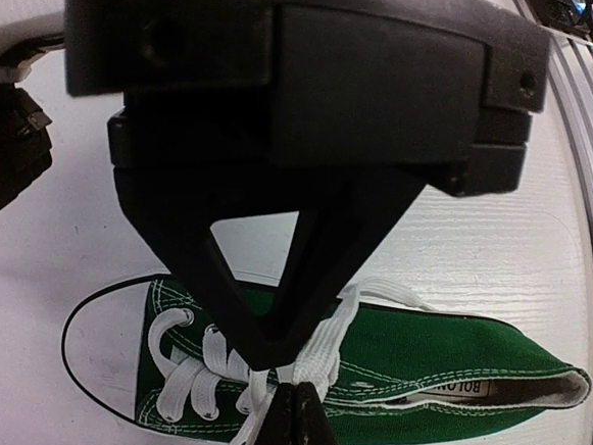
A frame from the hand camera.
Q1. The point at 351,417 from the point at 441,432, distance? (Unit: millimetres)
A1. 41 mm.

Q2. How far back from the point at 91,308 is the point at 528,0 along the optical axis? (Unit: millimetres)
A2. 113 mm.

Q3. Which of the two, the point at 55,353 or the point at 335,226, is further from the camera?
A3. The point at 55,353.

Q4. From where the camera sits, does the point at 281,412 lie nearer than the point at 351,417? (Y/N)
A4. Y.

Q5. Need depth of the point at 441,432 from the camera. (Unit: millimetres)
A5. 123 mm.

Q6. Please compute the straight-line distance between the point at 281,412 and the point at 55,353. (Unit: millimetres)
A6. 193 mm.

